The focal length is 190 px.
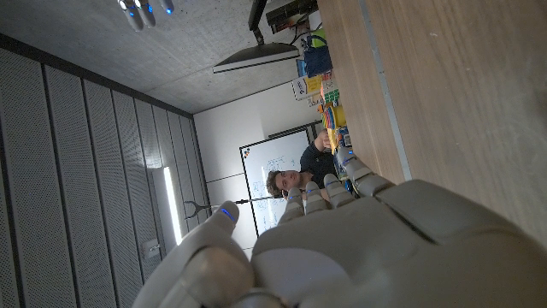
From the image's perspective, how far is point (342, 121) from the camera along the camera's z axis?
0.691 m

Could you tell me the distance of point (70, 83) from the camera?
1.267 meters

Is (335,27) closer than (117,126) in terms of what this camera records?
Yes

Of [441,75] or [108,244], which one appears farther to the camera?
[108,244]

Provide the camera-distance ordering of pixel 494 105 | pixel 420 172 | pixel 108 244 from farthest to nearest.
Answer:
pixel 108 244 → pixel 420 172 → pixel 494 105

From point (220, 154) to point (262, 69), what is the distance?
1076mm

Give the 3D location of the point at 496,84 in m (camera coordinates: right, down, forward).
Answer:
(0.130, -0.043, 0.111)

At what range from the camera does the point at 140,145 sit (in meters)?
1.674

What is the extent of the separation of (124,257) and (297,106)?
202.9 cm

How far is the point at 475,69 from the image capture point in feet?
0.399

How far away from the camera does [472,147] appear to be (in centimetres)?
13.7

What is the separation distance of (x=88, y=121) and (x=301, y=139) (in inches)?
67.63

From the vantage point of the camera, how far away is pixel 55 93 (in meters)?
1.174

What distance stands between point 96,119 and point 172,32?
79.5 cm

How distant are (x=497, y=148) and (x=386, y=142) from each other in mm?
169

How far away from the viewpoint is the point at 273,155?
2.052 meters

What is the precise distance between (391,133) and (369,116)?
0.078 m

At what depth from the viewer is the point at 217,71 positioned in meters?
0.810

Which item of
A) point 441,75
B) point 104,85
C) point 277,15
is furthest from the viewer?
point 104,85

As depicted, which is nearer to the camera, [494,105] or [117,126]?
[494,105]

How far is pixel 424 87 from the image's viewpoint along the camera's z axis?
0.572 feet

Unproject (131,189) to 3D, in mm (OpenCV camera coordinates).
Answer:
(-1134, 189, 1500)

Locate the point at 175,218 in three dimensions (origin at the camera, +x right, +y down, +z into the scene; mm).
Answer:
(-872, 446, 1673)
